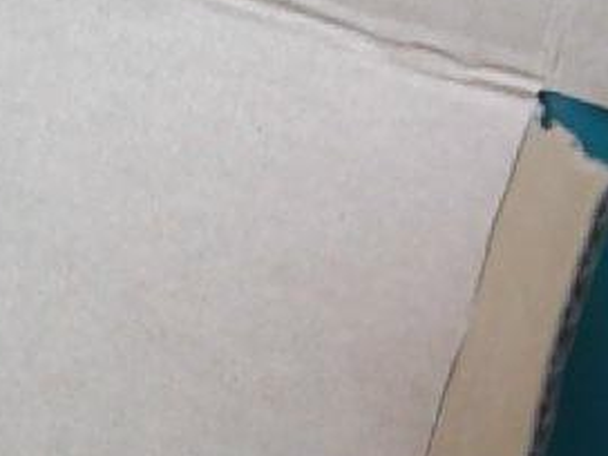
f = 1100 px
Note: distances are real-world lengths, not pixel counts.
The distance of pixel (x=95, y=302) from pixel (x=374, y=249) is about 2 inches.
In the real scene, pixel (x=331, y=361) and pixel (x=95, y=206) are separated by 2 inches, point to point.
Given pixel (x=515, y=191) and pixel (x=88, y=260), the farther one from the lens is pixel (x=88, y=260).
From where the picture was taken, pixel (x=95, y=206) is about 8 inches away.
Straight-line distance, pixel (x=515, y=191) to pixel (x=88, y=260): 3 inches.
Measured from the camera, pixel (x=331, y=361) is 7 inches away.
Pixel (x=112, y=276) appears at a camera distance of 8 inches.
